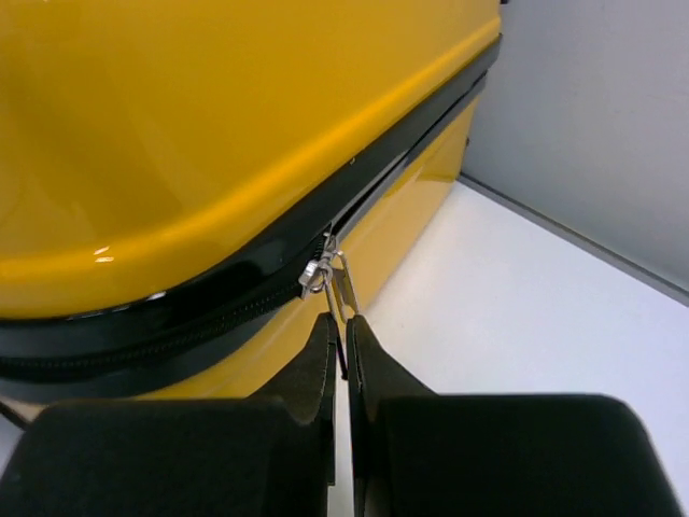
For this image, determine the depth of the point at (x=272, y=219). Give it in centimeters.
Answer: around 12.1 centimeters
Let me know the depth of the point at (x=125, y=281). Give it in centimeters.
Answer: around 9.3 centimeters
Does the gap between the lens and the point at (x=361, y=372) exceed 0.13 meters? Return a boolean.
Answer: false
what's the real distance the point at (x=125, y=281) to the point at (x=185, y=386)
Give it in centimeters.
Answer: around 4.3 centimeters
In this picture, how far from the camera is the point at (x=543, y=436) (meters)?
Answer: around 0.031 meters
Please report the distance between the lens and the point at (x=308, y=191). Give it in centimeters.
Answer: around 13.2 centimeters
